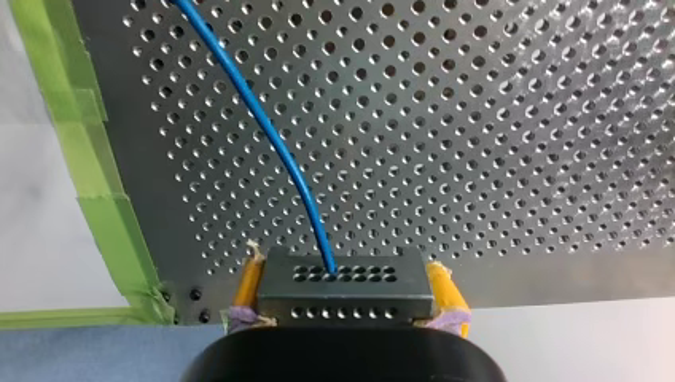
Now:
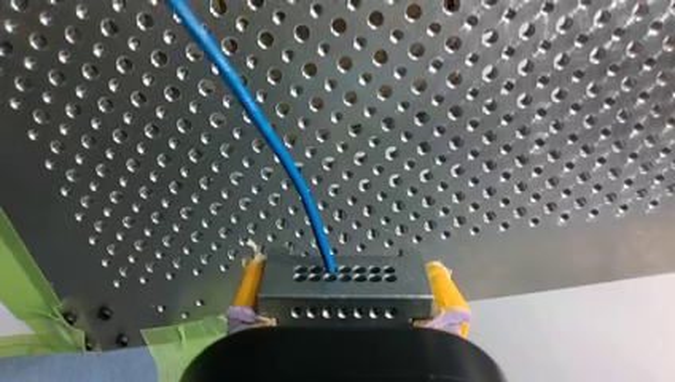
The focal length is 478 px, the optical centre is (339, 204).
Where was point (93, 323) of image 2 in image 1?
[182, 303]
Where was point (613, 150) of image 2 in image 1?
[617, 199]
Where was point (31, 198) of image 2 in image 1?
[158, 201]
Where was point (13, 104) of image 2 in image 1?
[161, 130]
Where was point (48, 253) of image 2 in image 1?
[161, 245]
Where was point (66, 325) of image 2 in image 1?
[162, 302]
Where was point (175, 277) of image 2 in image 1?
hidden
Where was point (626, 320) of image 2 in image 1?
[617, 334]
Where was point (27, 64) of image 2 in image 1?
[179, 103]
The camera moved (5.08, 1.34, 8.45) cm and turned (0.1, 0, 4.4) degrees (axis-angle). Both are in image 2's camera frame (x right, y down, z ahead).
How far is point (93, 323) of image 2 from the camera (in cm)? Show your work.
Same point in image 1: (182, 303)
Lens distortion: small
Without the rotation = (182, 303) rotated by (-0.1, 0, -4.4) degrees = (190, 316)
Disparity in x = 190 - 93 = 97 px
Pixels from centre = 190 - 339 = -149 px
Depth = (focal length * move right - pixels from centre * move ahead) / disparity = (478 * 5.08 - (-149) * 8.45) / 97 = (2428.24 - (-1259.05)) / 97 = 3687.29 / 97 = 38.0 cm
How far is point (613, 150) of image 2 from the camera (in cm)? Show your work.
Same point in image 1: (617, 199)
Lens distortion: small
Without the rotation = (617, 199) rotated by (-0.1, 0, -4.4) degrees = (616, 179)
Disparity in y = 179 - 150 = 29 px
Pixels from centre = 179 - 204 = -25 px
Depth = (focal length * move down - pixels from centre * move ahead) / disparity = (478 * 1.34 - (-25) * 8.45) / 29 = (640.52 - (-211.25)) / 29 = 851.77 / 29 = 29.4 cm
